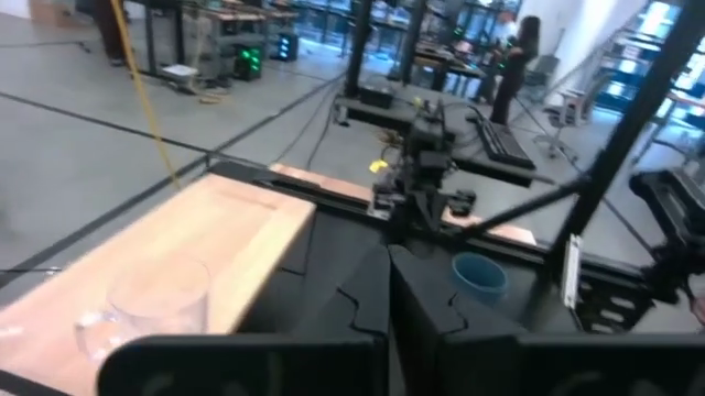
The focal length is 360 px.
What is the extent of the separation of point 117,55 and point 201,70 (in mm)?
924

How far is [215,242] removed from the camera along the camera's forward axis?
461mm

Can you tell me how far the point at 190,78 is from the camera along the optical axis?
150.16 inches

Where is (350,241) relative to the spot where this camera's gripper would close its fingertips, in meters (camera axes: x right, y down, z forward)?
(-0.020, 0.069, 0.666)

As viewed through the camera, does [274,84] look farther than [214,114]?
Yes

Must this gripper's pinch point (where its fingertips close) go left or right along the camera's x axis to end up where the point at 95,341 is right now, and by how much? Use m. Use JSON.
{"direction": "left", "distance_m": 0.240}

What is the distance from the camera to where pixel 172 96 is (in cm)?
351.3

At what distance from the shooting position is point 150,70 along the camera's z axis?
390.6cm

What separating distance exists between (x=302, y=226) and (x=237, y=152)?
2.34 m

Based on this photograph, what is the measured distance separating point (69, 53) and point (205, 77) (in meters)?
1.40

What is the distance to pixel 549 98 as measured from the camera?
4.55 meters

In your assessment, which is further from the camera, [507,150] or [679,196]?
[507,150]

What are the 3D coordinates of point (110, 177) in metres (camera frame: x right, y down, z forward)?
(-1.481, -0.141, 2.137)

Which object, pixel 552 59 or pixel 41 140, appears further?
pixel 552 59

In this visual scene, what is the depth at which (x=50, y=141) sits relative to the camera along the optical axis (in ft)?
7.74

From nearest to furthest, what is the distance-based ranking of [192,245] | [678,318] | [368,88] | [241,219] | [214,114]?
[192,245] → [241,219] → [368,88] → [678,318] → [214,114]

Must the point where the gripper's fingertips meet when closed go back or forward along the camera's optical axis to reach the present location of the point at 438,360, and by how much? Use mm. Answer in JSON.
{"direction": "back", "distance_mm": 49}

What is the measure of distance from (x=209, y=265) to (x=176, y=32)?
4.45m

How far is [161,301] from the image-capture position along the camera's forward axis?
0.36 meters

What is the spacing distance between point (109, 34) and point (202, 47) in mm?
948

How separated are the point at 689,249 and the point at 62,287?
1.07 meters

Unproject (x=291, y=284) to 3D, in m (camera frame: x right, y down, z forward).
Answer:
(-0.113, 0.147, 0.628)

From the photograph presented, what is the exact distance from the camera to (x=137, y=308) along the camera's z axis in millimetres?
344

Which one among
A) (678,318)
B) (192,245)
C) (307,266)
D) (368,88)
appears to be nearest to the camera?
(192,245)

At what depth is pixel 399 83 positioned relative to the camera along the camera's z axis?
1374mm

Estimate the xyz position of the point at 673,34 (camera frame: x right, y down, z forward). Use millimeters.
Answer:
(520, -272, 577)

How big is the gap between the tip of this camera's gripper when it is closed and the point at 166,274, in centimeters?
36.6
